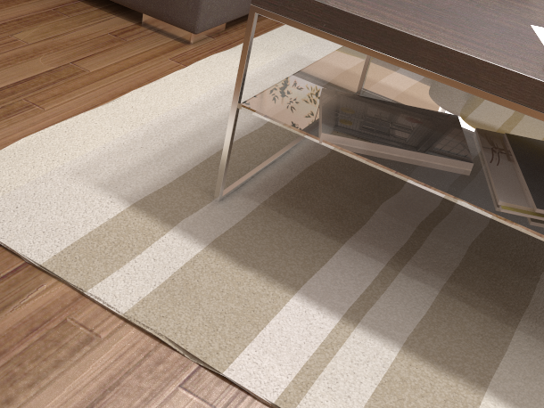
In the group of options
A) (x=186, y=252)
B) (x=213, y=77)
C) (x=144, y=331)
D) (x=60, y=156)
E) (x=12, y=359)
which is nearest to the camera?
(x=12, y=359)

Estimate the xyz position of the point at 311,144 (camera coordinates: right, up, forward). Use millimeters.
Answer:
(112, 168, 2235)

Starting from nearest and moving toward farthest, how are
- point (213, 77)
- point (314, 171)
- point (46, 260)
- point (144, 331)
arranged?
1. point (144, 331)
2. point (46, 260)
3. point (314, 171)
4. point (213, 77)

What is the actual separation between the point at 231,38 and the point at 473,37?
4.65 ft

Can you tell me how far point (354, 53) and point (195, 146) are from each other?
0.51 metres

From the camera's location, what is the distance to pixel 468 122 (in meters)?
1.93

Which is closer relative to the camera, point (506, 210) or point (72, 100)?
point (506, 210)

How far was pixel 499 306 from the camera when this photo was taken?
178 cm

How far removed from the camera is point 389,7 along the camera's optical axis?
5.30ft

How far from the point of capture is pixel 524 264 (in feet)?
6.36

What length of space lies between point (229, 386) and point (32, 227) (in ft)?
1.87

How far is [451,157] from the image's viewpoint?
5.63 feet

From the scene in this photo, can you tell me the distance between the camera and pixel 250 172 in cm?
203

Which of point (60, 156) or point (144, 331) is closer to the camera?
point (144, 331)

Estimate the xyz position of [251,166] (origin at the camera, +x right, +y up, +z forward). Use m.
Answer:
(-0.05, 0.10, 2.07)

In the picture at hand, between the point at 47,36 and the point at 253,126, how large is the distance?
799 millimetres

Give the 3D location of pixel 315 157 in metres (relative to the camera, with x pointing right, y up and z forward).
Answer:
(0.12, 0.13, 2.18)

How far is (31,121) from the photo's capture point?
2061 millimetres

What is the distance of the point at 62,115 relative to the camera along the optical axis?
2121mm

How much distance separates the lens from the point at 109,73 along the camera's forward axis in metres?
2.40

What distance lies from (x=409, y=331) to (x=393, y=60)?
0.55m

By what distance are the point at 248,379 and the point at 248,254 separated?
14.9 inches

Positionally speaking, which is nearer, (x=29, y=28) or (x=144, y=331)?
(x=144, y=331)
